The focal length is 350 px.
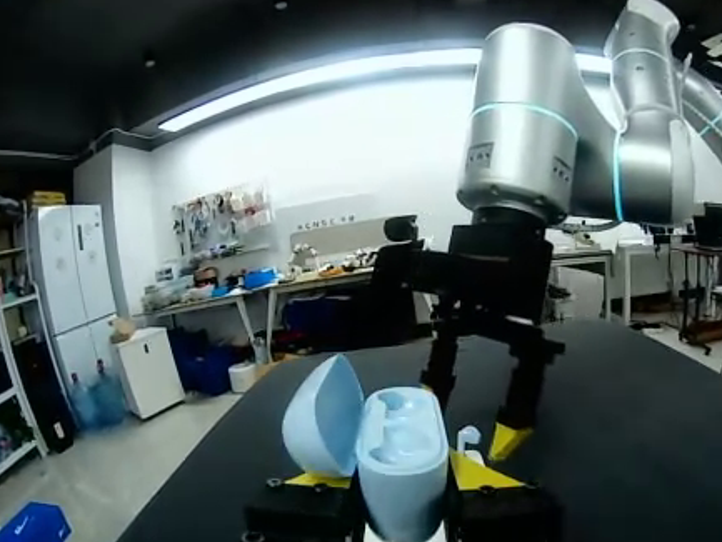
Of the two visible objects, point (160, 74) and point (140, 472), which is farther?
point (160, 74)

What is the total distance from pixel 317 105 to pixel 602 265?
2.822 meters

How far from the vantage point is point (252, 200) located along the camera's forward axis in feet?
10.501

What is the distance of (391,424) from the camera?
0.333 feet

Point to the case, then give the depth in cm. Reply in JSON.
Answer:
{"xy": [404, 462], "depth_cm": 8.5}

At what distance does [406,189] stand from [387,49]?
1.281 m

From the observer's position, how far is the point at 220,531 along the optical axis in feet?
0.731

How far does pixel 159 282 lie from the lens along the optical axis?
3.138m

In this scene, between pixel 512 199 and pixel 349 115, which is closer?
pixel 512 199

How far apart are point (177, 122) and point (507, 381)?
353.8 centimetres

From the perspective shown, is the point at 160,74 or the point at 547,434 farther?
the point at 160,74

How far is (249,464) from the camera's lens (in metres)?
0.327

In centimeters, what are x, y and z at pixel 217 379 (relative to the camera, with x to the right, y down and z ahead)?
(-113.4, 79.4, 248.2)

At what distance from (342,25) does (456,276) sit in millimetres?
2955

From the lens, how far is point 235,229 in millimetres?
3247

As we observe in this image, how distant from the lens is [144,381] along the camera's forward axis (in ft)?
7.186

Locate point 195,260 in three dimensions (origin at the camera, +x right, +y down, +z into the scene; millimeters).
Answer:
(-1702, -147, 3353)

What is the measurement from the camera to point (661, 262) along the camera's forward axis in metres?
2.629
